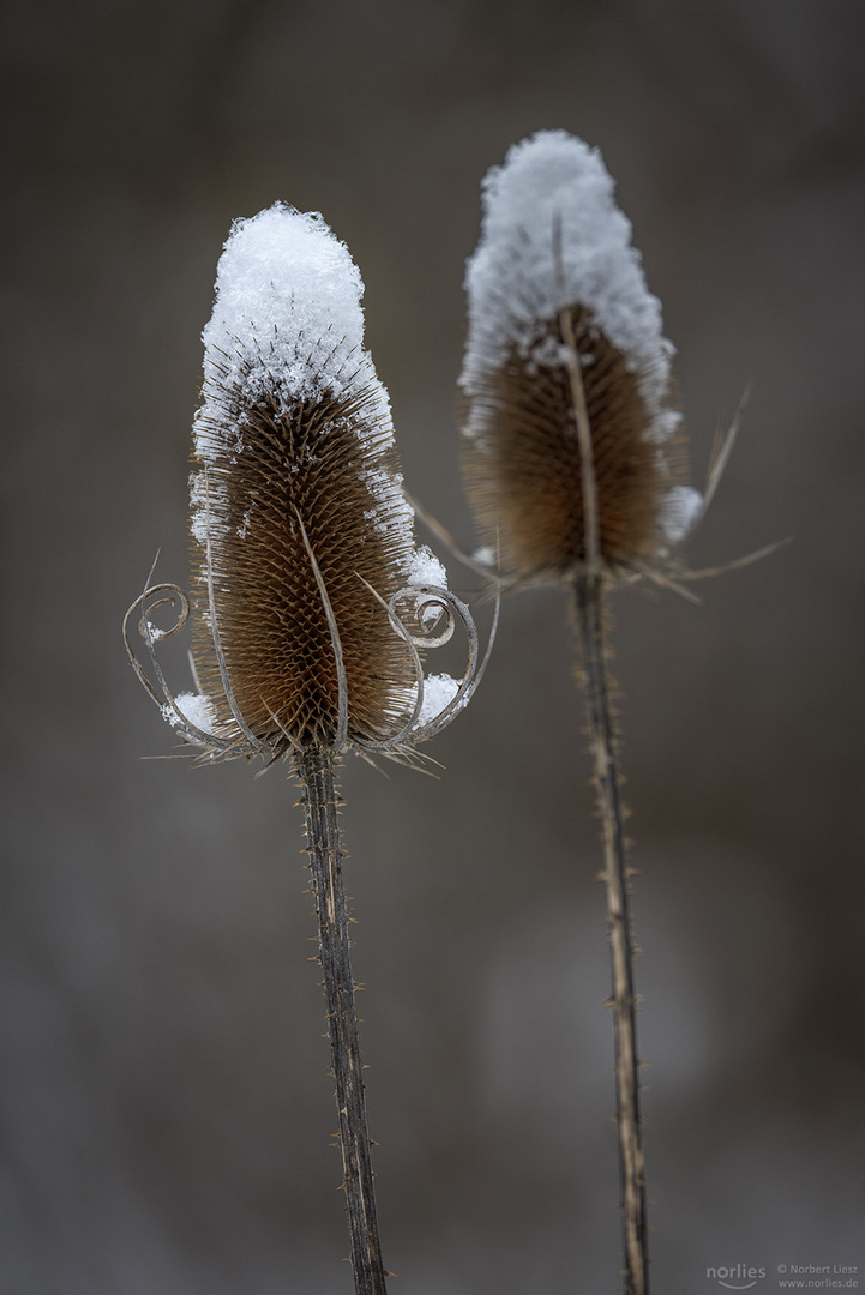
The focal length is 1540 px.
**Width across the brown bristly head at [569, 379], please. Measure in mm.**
31 mm.

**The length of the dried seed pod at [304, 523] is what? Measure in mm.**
97 mm.

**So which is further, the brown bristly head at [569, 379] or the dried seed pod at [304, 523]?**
The dried seed pod.

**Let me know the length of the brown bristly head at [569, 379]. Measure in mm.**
66 mm.

